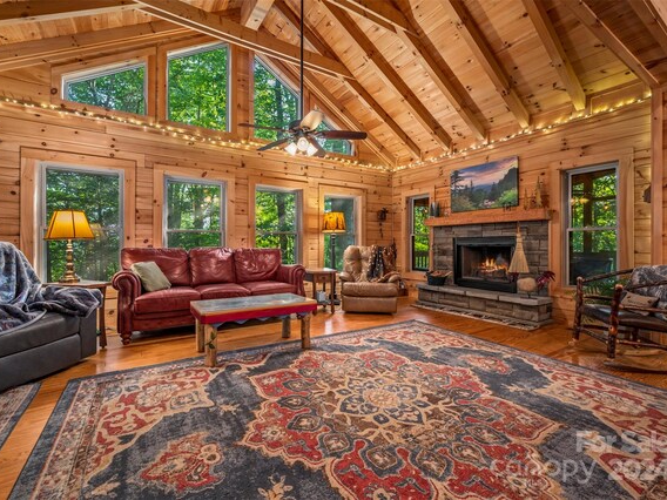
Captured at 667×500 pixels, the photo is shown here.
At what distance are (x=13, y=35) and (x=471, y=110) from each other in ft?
19.3

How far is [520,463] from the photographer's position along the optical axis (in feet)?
5.20

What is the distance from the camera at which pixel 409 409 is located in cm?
206

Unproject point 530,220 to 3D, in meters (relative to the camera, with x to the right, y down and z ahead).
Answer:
(2.79, -0.43, 4.71)

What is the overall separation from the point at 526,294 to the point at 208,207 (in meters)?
4.86

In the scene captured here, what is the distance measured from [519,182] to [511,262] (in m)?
1.20

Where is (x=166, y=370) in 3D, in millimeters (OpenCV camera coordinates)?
(-1386, 993, 2612)

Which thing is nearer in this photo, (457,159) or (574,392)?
(574,392)

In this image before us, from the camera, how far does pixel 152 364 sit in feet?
9.03

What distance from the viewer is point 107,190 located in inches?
168

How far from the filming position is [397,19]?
4.13 meters

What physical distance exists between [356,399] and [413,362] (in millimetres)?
892

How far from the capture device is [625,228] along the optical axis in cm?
395

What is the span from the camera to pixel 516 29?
3.93 m

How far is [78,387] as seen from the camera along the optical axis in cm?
230

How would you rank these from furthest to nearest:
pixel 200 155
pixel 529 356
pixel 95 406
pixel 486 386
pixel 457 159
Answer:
pixel 457 159
pixel 200 155
pixel 529 356
pixel 486 386
pixel 95 406

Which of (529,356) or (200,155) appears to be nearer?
(529,356)

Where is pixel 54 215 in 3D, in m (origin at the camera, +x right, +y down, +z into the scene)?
(-2.85, -0.35, 3.19)

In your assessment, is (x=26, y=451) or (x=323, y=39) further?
(x=323, y=39)

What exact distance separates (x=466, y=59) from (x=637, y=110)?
80.1 inches

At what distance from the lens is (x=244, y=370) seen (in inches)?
104

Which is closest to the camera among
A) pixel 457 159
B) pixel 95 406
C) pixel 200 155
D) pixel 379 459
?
pixel 379 459

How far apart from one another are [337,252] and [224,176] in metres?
2.71
